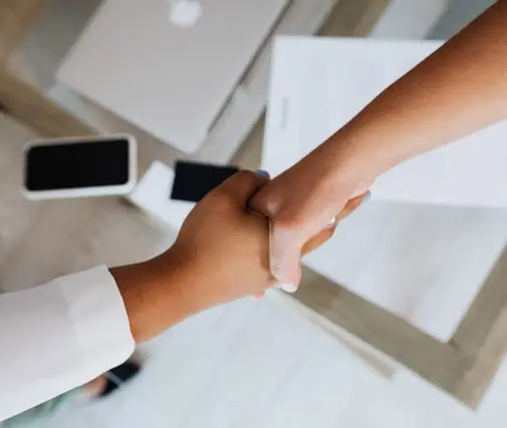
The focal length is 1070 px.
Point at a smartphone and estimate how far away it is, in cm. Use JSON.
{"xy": [80, 166], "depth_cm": 139.2}
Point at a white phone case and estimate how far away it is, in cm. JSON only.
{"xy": [87, 189], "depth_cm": 140.1}
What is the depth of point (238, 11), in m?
1.342
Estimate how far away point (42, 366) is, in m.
1.010
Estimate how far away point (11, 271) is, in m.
1.725
